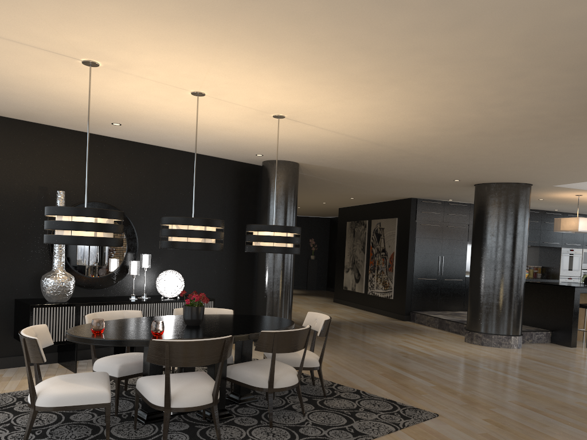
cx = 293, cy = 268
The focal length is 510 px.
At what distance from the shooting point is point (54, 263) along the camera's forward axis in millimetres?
5483

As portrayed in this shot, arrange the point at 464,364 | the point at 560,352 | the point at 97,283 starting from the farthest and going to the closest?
the point at 560,352
the point at 464,364
the point at 97,283

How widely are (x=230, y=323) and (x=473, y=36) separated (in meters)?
2.91

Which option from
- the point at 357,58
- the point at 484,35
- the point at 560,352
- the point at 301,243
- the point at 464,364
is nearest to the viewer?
the point at 484,35

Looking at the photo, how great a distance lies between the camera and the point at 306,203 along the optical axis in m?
13.6

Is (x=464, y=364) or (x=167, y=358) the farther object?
(x=464, y=364)

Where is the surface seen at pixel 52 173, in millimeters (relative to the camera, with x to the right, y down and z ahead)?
(-2756, -1089, 5785)

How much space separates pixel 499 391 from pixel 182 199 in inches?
183

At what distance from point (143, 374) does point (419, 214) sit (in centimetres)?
837

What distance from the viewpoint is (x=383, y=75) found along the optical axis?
11.9ft

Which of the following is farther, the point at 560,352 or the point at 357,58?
the point at 560,352

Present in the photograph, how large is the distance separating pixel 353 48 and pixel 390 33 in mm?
310

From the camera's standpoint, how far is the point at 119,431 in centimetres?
384

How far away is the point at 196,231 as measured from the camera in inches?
160

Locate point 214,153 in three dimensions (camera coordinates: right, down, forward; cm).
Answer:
(-109, -159, 698)

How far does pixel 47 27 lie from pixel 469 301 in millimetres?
7558

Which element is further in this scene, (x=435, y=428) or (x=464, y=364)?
(x=464, y=364)

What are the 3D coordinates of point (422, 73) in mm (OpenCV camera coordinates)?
(900, -1367, 3538)

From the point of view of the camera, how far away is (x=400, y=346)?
8.10 m

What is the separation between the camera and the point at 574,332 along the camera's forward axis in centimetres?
878

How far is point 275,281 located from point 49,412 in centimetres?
374

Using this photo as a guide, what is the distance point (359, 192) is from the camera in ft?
35.1

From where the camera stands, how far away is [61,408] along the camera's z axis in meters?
3.40
